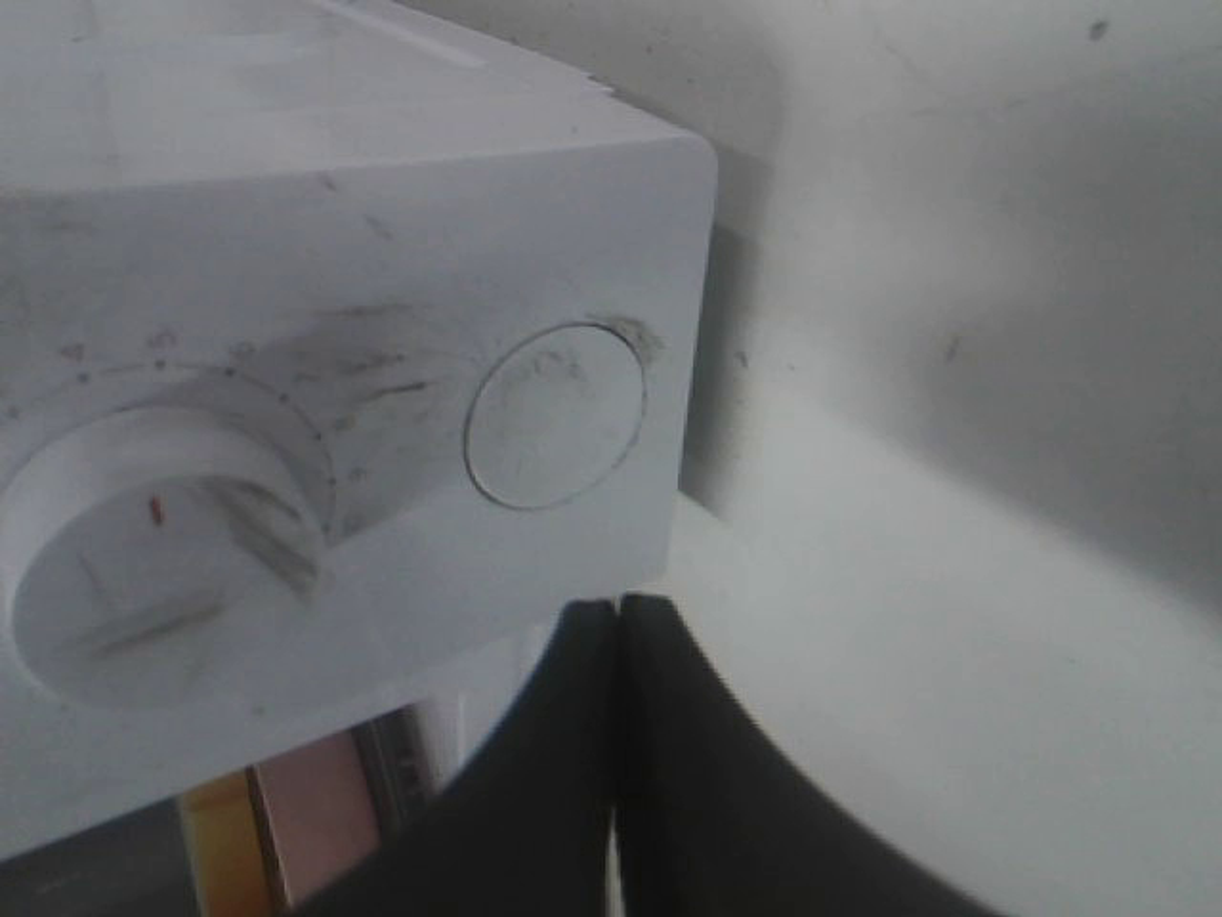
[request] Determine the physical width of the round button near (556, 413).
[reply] Width-wise, the round button near (556, 413) comes in at 1.4 inches.
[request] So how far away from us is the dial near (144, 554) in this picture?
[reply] The image puts the dial near (144, 554) at a depth of 4.4 inches.
